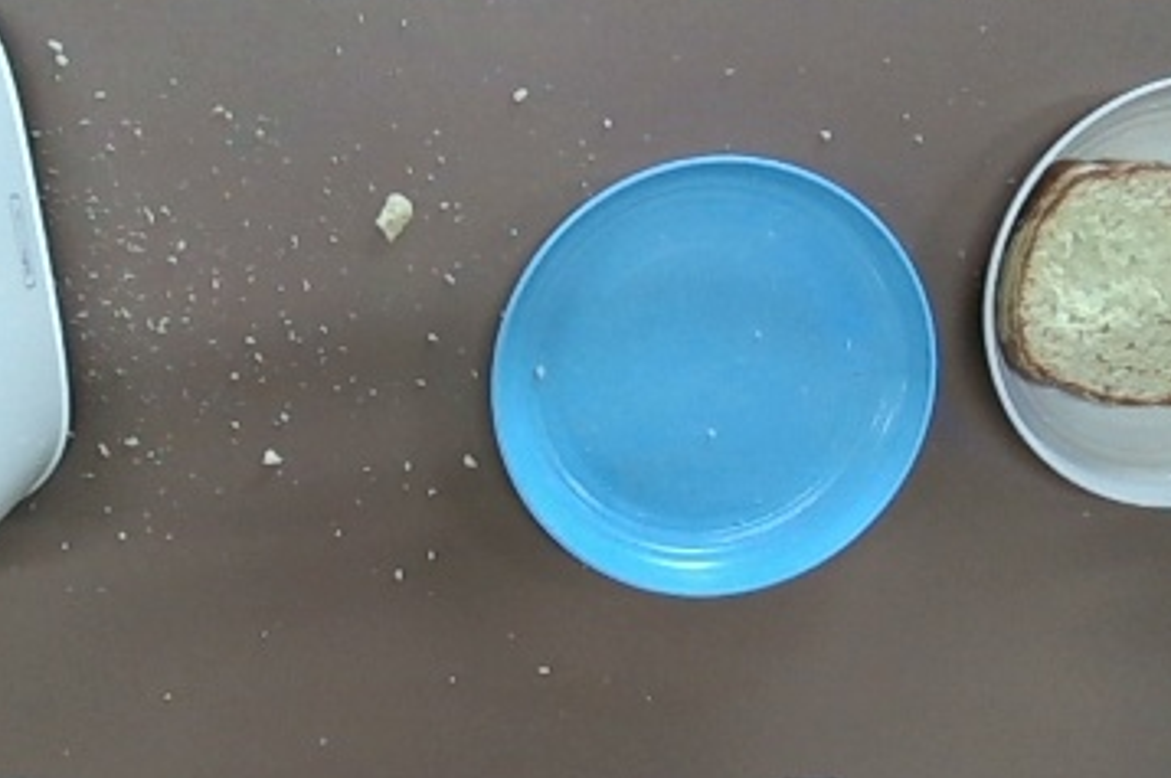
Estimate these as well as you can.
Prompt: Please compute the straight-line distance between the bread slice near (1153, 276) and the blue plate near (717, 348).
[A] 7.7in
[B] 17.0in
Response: A

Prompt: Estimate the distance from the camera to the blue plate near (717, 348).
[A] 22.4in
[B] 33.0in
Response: A

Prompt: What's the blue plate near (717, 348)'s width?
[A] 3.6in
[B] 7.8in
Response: B

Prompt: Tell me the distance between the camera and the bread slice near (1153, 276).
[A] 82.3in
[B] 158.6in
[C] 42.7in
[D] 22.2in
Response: D

